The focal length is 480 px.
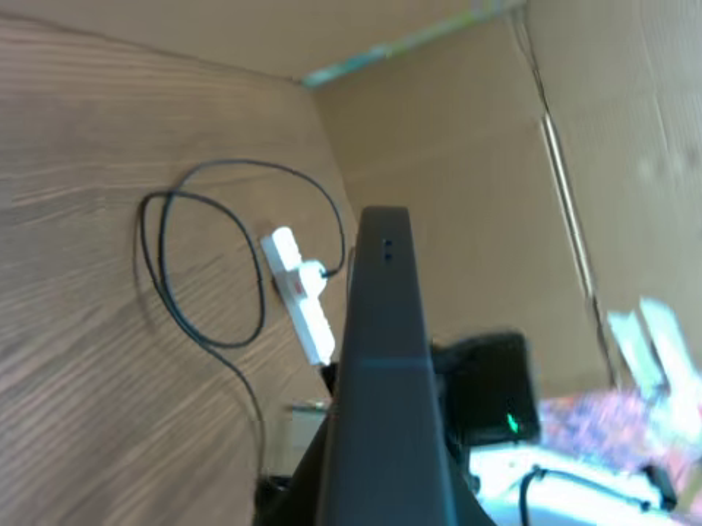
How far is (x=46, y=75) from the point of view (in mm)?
443

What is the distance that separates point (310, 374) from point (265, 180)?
0.306m

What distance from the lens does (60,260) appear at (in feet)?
1.342

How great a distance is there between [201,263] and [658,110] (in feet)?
2.780

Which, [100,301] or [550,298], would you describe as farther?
[550,298]

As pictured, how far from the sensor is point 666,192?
866 millimetres

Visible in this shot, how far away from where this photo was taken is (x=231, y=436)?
1.757 ft

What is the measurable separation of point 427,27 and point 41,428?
841 millimetres

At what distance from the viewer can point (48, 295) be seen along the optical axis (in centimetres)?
39.2

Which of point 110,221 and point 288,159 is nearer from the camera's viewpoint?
point 110,221

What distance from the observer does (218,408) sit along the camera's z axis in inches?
20.89

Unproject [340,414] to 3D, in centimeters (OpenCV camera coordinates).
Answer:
(-0.2, 2.3, 7.2)

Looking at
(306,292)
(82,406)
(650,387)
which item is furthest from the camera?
(650,387)

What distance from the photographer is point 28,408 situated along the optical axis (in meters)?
0.356

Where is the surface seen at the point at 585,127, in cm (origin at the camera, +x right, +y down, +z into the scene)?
(45.4, -26.2, 88.4)

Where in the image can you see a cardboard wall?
(620, 174)

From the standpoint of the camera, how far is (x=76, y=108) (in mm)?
462

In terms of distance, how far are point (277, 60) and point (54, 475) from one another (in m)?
0.658
